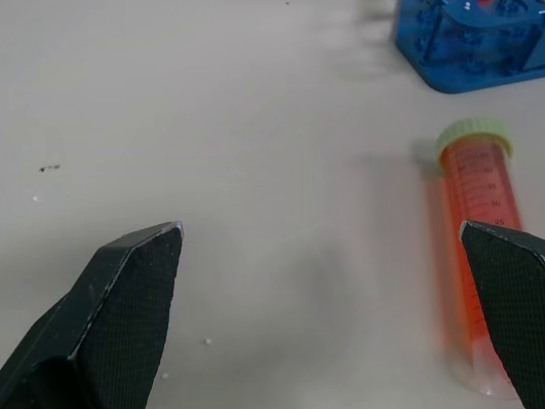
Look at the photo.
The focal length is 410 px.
pixel column 54, row 186 depth (from camera)	20.1 centimeters.
farther one between pixel column 134, row 280 and pixel column 466, row 123	Pixel column 466, row 123.
the red tube at column 484, row 191–pixel column 125, row 347 distance	15.3 centimeters.
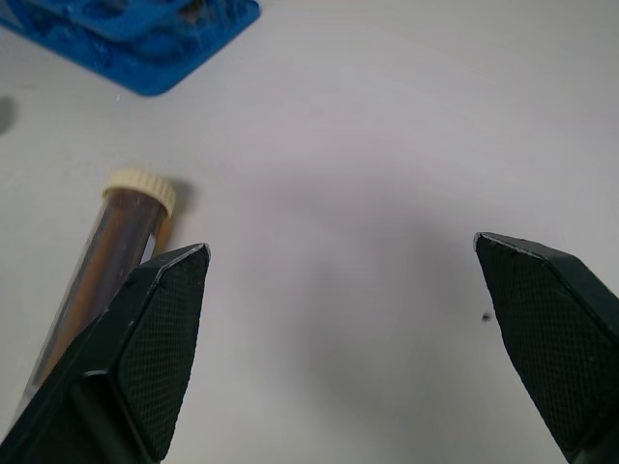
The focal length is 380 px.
pixel column 184, row 332 depth (from camera)	8.1 centimeters.
pixel column 34, row 41–the brown tube at column 110, row 262 distance	23.8 centimeters.
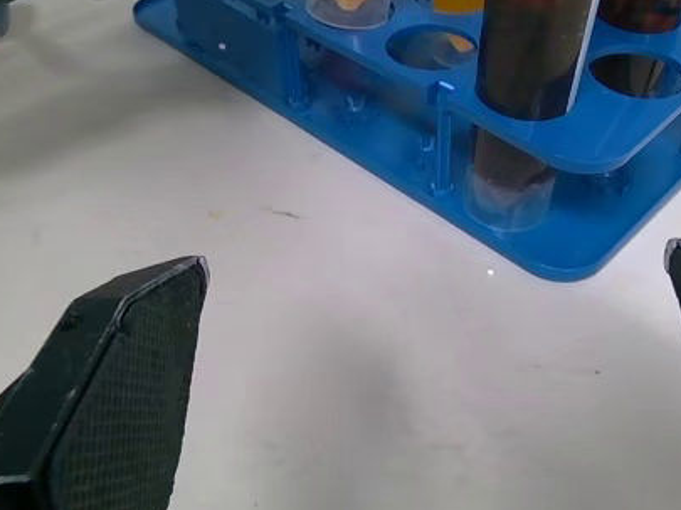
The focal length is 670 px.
pixel column 148, row 453 depth (from camera)	7.9 centimeters.
the blue rack at column 584, row 154–pixel column 458, row 276 distance	5.2 centimeters.
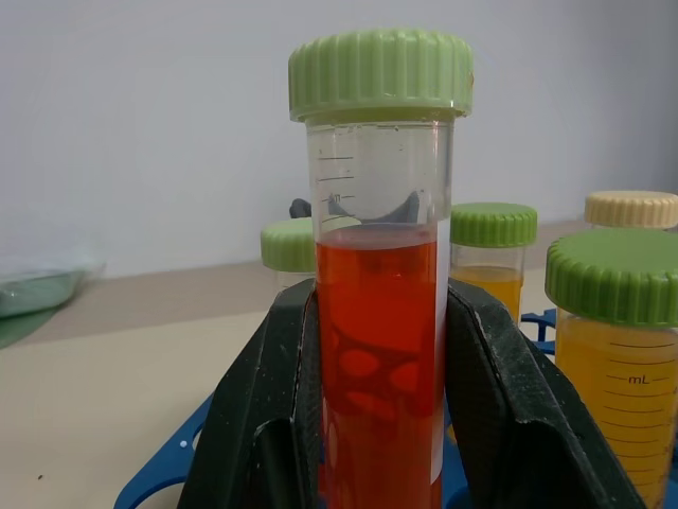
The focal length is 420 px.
pixel column 642, row 101 depth (from camera)	81.3 centimeters.
pixel column 596, row 262–the red tube at column 378, row 351 distance	5.4 centimeters.
